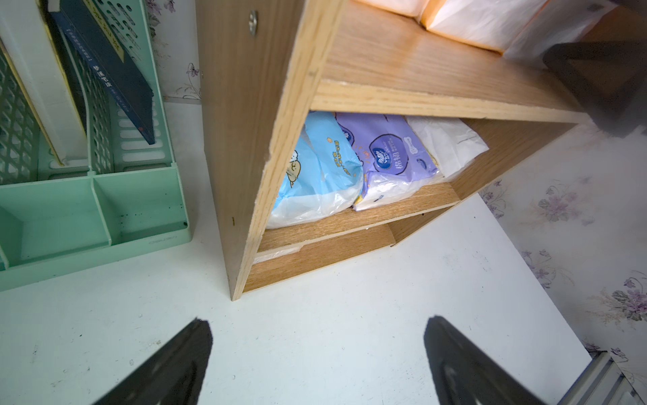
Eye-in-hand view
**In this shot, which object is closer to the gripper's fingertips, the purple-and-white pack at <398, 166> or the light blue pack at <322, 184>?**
the light blue pack

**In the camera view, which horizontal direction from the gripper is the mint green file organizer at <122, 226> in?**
left

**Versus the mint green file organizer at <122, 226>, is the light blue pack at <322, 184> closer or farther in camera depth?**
closer

